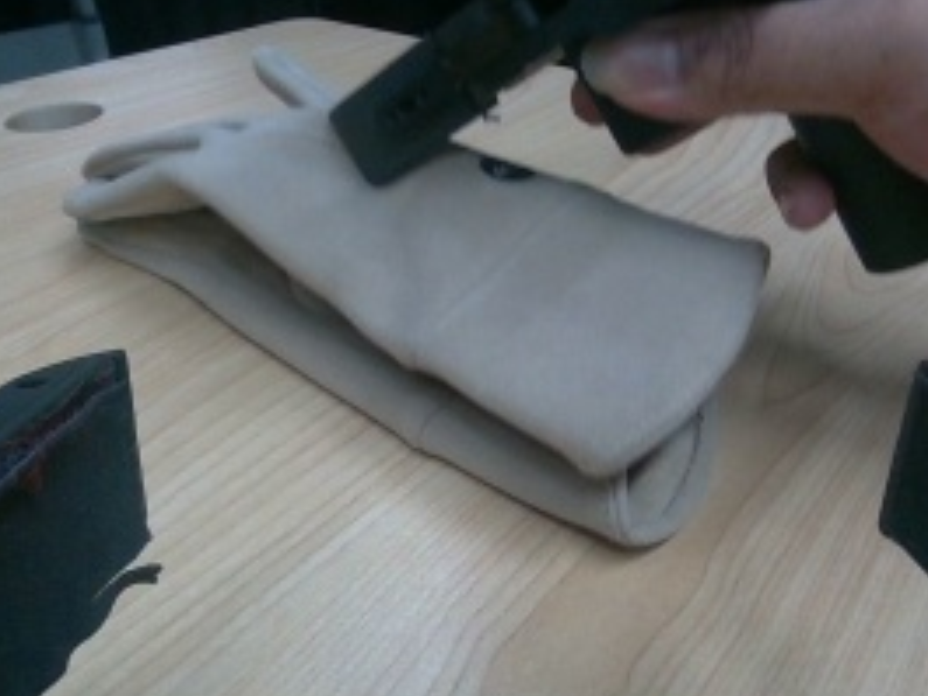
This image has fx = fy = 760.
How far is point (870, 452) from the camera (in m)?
0.188
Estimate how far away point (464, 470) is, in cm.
18.6
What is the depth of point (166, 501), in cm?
17.8
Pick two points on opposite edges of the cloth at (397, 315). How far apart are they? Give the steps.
Real size ≈ 7.3 cm
Endpoints: (361, 407), (463, 150)
Size in pixels = √((463 − 361)² + (407 − 150)²) = 277 px
